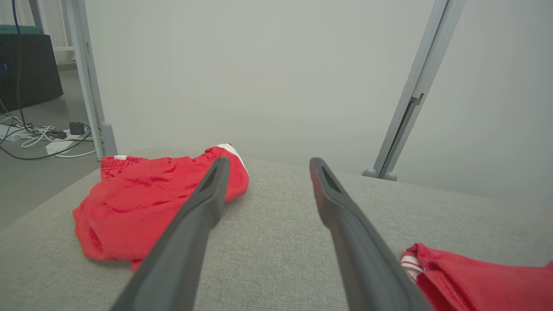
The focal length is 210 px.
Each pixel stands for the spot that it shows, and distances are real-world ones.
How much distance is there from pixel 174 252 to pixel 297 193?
274 mm

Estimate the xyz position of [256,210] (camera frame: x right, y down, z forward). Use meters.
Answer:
(-0.027, 0.079, 0.282)

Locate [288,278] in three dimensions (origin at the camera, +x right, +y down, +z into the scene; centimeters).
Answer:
(1.1, 12.2, 20.2)

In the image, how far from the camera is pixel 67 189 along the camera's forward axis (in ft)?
0.988

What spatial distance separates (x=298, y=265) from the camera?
0.214m

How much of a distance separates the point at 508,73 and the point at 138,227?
86.4 centimetres

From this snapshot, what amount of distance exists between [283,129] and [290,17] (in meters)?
0.315

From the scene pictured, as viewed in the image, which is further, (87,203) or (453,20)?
(453,20)

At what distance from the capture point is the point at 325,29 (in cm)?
55.0

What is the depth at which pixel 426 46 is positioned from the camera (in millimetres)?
540

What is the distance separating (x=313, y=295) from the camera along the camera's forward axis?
0.190m

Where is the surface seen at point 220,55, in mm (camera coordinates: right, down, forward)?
(-166, -278, 612)

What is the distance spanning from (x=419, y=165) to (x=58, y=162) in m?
1.452

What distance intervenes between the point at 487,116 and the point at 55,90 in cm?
247.6

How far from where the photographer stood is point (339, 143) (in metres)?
0.681

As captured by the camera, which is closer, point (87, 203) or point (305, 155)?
point (87, 203)

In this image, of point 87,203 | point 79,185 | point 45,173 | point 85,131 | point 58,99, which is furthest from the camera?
point 58,99

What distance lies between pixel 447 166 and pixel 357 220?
79.1 cm

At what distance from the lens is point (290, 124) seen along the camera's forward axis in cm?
67.4

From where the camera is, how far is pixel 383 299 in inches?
1.95

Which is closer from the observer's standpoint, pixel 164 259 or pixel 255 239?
pixel 164 259

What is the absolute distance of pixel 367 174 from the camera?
71.1 centimetres

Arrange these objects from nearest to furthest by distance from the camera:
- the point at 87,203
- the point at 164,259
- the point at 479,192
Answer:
the point at 164,259
the point at 87,203
the point at 479,192
